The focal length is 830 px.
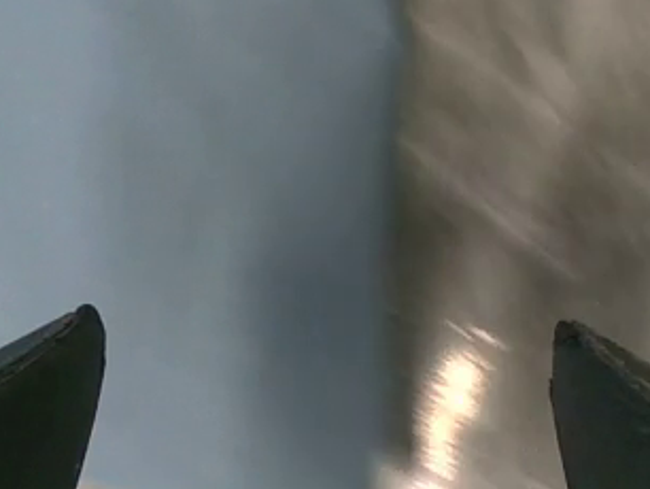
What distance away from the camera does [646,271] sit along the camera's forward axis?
20.0cm

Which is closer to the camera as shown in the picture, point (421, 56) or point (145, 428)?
point (421, 56)

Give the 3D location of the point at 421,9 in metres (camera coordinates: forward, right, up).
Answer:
(0.219, 0.026, 0.062)

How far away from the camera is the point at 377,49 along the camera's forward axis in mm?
223

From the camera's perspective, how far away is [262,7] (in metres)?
0.23

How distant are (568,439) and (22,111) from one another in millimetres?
196

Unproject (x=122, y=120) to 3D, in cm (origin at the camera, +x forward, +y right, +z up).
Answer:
(24.9, -6.0, 3.7)

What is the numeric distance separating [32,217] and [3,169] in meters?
0.02

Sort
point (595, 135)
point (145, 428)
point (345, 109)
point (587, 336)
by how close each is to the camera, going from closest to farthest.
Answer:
1. point (587, 336)
2. point (595, 135)
3. point (345, 109)
4. point (145, 428)

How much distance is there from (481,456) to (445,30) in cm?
11.1

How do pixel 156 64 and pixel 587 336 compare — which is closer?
pixel 587 336

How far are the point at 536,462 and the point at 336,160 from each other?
0.310 feet

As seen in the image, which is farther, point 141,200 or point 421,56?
point 141,200

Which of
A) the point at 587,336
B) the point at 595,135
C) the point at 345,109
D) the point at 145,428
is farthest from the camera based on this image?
the point at 145,428

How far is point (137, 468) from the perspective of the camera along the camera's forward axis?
24.7 centimetres

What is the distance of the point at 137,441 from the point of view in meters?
0.25

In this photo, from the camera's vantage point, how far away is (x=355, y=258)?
0.22m

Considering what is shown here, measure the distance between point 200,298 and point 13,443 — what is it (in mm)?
127

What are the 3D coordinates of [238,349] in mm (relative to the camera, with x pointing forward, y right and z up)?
(236, -24, -30)

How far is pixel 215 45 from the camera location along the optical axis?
239 mm

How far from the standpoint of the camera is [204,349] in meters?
0.24

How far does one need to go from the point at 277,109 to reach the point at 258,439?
0.302ft

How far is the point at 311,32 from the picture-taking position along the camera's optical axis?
0.23 meters
